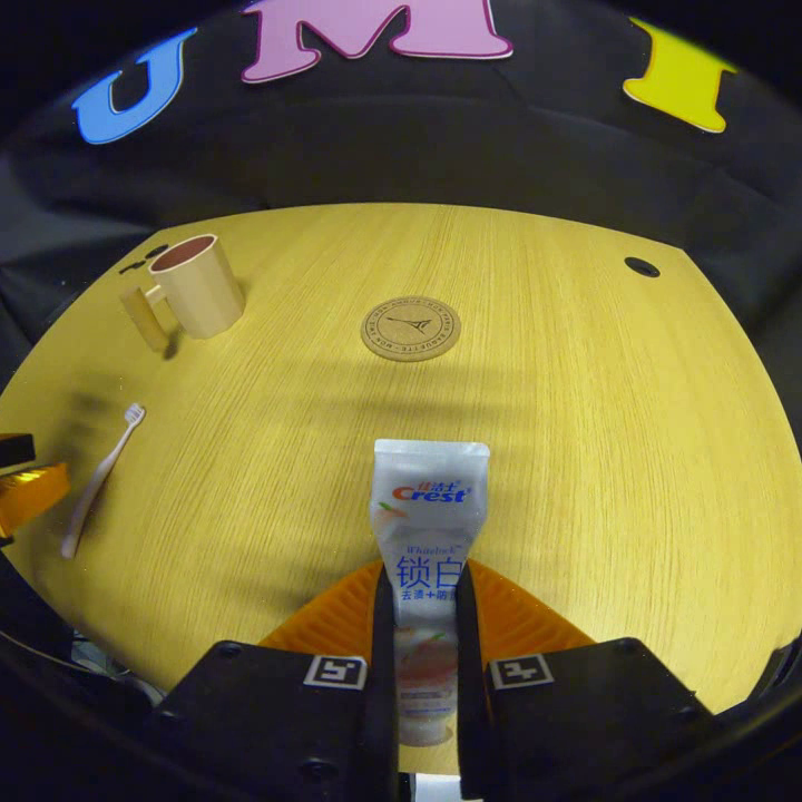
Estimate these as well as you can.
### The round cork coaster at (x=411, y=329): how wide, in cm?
Approx. 9.2 centimetres.

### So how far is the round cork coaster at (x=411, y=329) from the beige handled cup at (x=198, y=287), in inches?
Approx. 8.4 inches.

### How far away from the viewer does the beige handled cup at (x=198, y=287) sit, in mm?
Approx. 283 millimetres.

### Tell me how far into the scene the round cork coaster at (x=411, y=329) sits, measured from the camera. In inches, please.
Approx. 12.8 inches.

